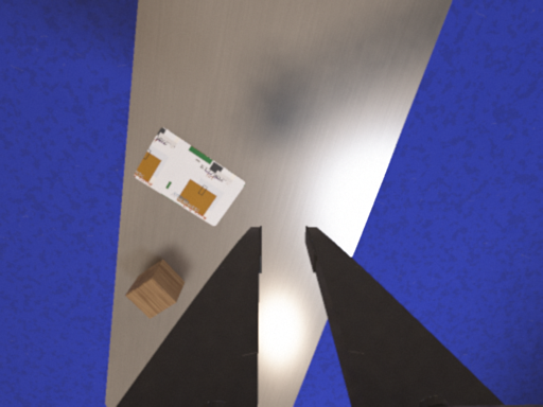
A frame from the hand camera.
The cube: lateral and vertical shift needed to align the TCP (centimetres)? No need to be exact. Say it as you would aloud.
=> Eleven centimetres left; eleven centimetres down.
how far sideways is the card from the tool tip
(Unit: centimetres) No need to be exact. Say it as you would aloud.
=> Seven centimetres left.
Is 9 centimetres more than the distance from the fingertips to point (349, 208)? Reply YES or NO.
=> NO.
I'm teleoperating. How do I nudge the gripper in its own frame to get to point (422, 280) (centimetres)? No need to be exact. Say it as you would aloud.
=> Fifteen centimetres right; thirteen centimetres down; fourteen centimetres forward.
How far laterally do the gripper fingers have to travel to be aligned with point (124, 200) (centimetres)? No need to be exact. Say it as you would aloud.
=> Fourteen centimetres left.
